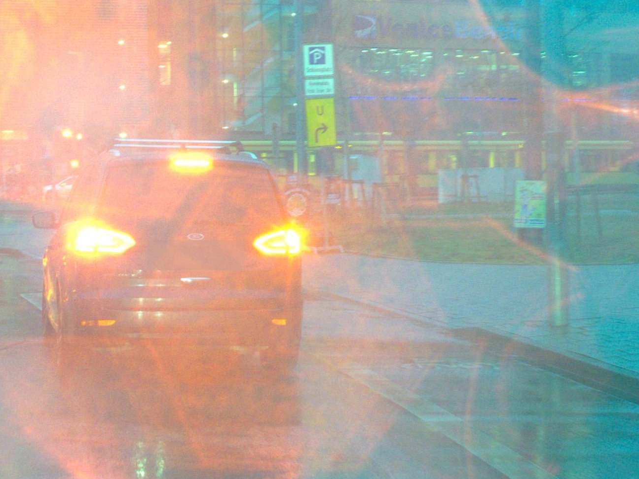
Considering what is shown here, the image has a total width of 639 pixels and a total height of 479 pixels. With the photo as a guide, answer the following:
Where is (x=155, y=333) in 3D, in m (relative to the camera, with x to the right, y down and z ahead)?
(-1.14, 0.66, 11.84)

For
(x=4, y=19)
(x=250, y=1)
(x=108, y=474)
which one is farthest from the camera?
(x=4, y=19)

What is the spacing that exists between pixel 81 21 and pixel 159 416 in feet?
139

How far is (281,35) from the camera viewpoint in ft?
100

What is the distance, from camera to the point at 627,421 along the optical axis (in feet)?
35.5

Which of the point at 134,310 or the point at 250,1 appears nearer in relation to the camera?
the point at 134,310

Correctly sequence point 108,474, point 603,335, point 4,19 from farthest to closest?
1. point 4,19
2. point 603,335
3. point 108,474

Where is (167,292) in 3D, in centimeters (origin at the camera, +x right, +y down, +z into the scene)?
(-106, 37, 1184)

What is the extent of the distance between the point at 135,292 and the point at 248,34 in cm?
1925

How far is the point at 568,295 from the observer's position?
1578 cm

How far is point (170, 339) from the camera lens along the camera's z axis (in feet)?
39.0

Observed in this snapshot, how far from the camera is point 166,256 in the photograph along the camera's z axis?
1190 centimetres

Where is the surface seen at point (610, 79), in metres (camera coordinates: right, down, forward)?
(4.82, -2.64, 27.89)

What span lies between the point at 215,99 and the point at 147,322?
19.1 meters

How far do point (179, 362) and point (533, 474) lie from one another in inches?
148

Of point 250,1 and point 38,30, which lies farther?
point 38,30

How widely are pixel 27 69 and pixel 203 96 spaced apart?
2349 cm

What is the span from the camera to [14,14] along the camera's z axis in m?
52.7

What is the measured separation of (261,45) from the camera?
3070cm

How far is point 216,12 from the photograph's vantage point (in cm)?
3054

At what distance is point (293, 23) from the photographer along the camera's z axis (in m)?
30.6

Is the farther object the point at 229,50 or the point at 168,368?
the point at 229,50

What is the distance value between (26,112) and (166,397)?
42.2m
